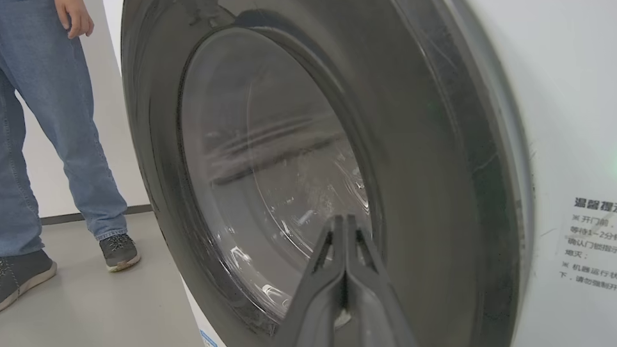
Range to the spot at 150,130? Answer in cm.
About 35.3 cm.

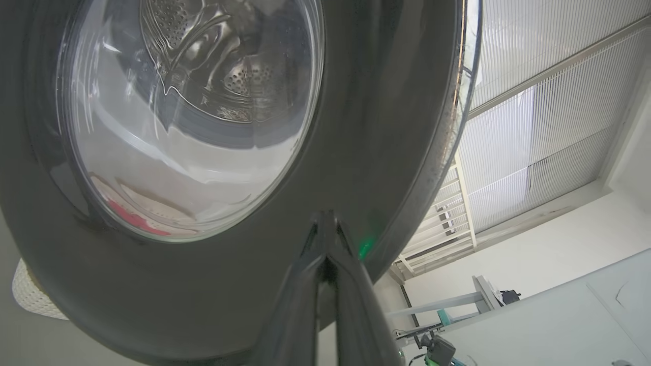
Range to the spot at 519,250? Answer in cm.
About 221.8 cm.

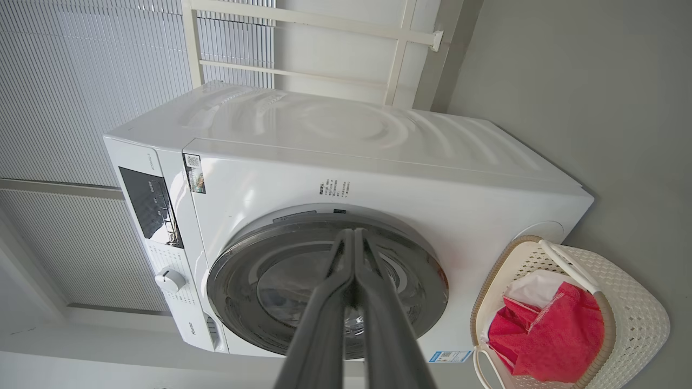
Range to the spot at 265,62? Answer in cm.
About 101.6 cm.

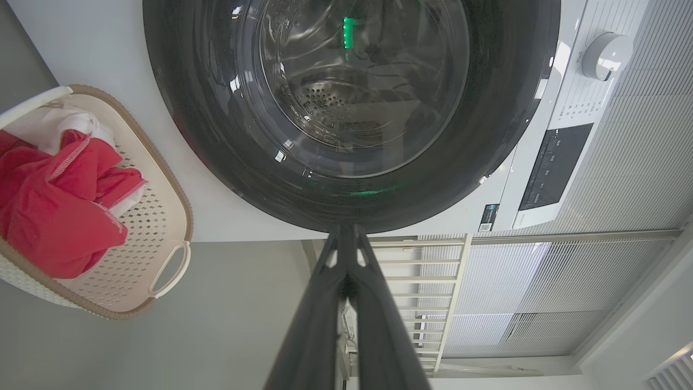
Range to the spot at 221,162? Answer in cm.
About 38.4 cm.

